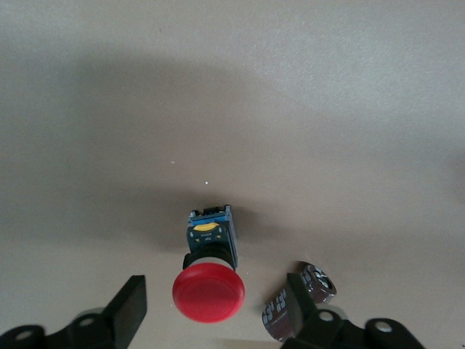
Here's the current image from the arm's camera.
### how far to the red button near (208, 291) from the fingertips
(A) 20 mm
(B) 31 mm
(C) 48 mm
A

